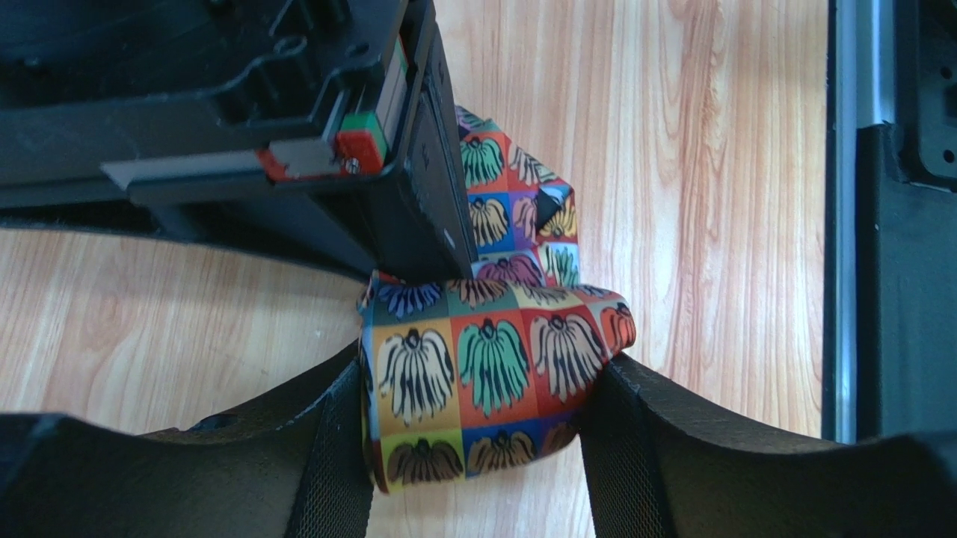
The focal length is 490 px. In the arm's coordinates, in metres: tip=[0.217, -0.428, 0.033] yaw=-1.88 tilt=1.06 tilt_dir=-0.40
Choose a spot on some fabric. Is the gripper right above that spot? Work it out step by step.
Fabric: pixel (490, 346)
Going straight down, the gripper lands at: (482, 335)
Offset right in the image: about -0.006 m
Offset up in the image: about -0.005 m
Image right, in the arm's axes = (cos(yaw), sin(yaw)) = (cos(-1.88), sin(-1.88)) = (-0.304, -0.953)
Image up, in the arm's axes = (-sin(yaw), cos(yaw)) = (0.953, -0.304)
Move = offset right * image right + offset up * image up = -0.006 * (-0.304, -0.953) + (-0.005) * (0.953, -0.304) = (-0.003, 0.007) m
Goal = tip + move = (0.217, -0.428) + (-0.003, 0.007) = (0.214, -0.421) m
Length of the move = sqrt((-0.003)^2 + 0.007^2) = 0.008 m
Lined up (within 0.02 m)? 0.008 < 0.02, so yes
